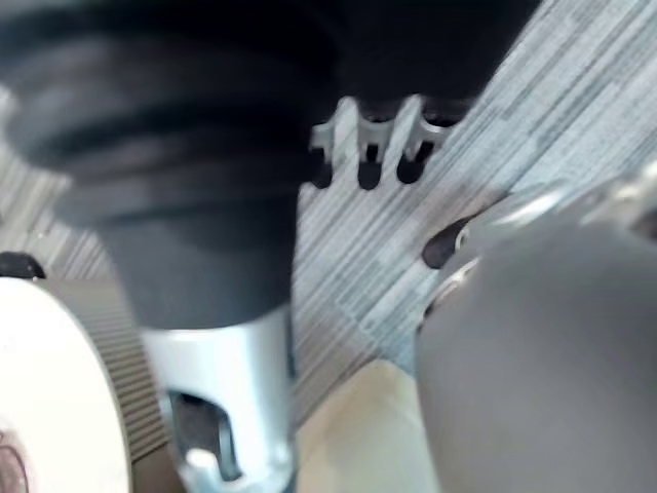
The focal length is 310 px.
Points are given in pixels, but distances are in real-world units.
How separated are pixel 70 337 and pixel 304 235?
0.434 metres

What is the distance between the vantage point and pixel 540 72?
498 millimetres

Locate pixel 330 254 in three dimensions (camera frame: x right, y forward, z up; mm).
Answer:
(21, 623, 8)

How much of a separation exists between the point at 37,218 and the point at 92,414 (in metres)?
0.822

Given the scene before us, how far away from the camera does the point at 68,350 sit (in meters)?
0.494

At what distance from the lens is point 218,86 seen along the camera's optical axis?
45mm

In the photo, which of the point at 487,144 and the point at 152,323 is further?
the point at 487,144

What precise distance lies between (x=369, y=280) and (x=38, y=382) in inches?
23.59

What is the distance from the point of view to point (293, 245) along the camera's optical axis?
61mm

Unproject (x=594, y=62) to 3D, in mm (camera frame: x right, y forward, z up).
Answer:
(431, 472, 307)

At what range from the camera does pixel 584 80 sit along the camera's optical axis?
478 mm

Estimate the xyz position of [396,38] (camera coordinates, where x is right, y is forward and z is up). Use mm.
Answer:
(16, 66, 47)

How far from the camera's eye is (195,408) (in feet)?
0.203

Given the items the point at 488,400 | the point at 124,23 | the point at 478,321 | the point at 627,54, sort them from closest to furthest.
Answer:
the point at 124,23 < the point at 488,400 < the point at 478,321 < the point at 627,54

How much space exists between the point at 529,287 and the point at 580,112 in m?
0.547

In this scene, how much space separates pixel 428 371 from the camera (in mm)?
143

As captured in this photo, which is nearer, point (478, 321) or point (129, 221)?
point (129, 221)

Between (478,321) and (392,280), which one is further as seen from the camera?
(392,280)

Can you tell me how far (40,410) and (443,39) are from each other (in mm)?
731

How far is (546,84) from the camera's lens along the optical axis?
0.496 m

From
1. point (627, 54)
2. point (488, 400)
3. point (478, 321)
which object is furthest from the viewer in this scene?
point (627, 54)

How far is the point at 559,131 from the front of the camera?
491mm

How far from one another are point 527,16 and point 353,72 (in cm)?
4.6
